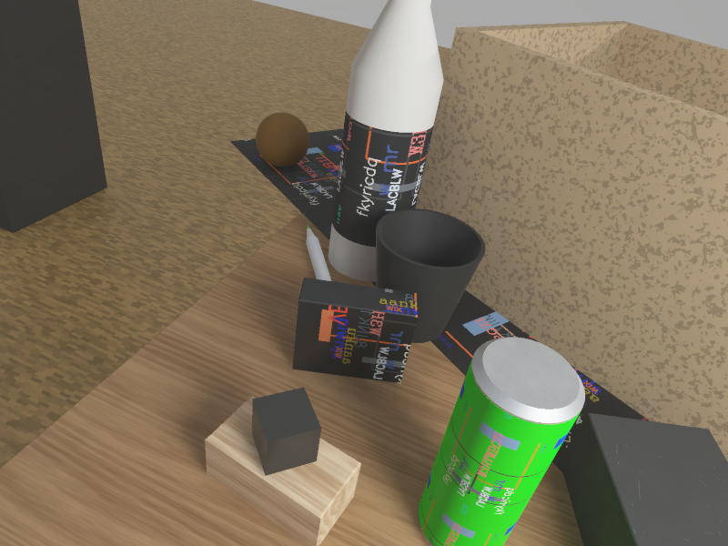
Operator: I wonder if the box at [354, 330] is further away from the camera than the block at [287, 491]. Return JSON.
Robot: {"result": true}
Operator: distance camera the cup at [431, 248]
Measure in millimeters. Return JSON.
Robot: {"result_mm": 471}
Operator: Could you estimate how far point [511, 472] is from the camera, in millimeters? Return JSON.
Robot: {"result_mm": 249}
Operator: How far apart, point to point, are the cup at [431, 248] and point [511, 472], in millimeters? Return JSON.
Robot: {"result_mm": 250}
Operator: Compare the depth of point [405, 378] and point [613, 459]. Which is farther? Return JSON.
Robot: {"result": "point [405, 378]"}
Operator: What's the distance from my viewpoint to point [303, 501], in millimeters? Return JSON.
Robot: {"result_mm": 283}
Operator: Compute the norm of the vector from the box at [354, 330] to the block at [287, 491]. Measure in millimeters. Return JSON.
Robot: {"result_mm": 126}
Operator: In this image, is point [432, 414] over 500 mm away from the camera? Return JSON.
Robot: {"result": false}
